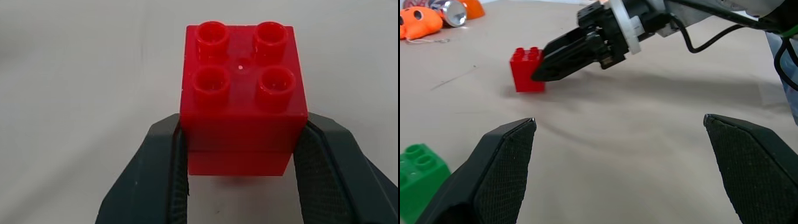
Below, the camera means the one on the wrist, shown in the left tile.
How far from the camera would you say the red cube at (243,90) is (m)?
0.084 metres
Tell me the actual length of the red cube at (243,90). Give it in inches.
1.6 inches
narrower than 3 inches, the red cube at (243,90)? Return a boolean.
true
